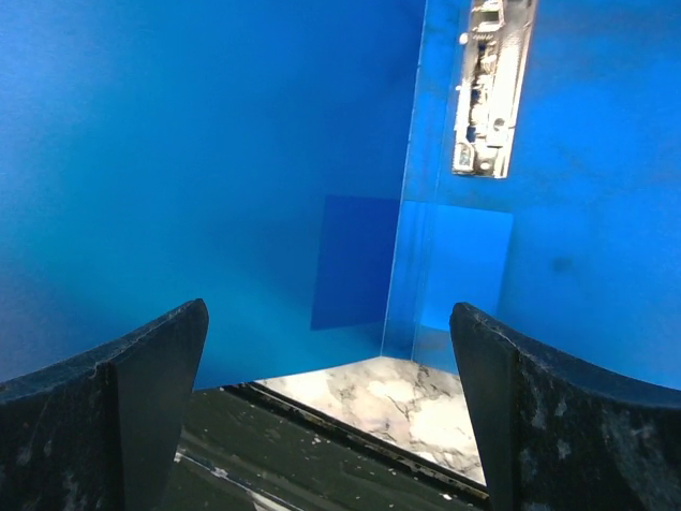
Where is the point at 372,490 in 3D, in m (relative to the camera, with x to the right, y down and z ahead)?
(0.021, 0.152, 0.270)

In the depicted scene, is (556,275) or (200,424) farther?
(200,424)

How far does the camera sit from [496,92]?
215 millimetres

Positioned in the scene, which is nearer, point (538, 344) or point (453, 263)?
point (538, 344)

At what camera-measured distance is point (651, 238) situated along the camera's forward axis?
0.685ft

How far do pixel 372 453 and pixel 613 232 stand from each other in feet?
0.63

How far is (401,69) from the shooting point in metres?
0.22

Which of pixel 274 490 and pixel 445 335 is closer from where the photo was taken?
pixel 445 335

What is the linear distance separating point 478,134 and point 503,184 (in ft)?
0.10

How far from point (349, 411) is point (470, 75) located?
0.683ft

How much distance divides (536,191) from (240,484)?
10.71 inches

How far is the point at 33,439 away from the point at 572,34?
0.26 meters

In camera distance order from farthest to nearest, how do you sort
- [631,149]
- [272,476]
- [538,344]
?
[272,476], [631,149], [538,344]

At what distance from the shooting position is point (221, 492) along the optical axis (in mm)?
298

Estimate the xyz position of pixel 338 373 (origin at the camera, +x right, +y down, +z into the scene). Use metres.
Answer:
(-0.001, 0.074, 0.265)

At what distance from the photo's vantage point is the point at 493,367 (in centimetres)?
10.6

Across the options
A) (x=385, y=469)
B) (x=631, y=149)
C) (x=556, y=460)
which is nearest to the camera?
(x=556, y=460)

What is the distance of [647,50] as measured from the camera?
0.648 ft

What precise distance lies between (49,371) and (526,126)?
0.729ft

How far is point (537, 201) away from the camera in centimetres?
21.9

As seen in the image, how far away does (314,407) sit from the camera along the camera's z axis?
0.27 m

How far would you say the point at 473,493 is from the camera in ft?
0.83

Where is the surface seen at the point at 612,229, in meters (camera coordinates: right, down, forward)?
(0.140, -0.013, 0.212)
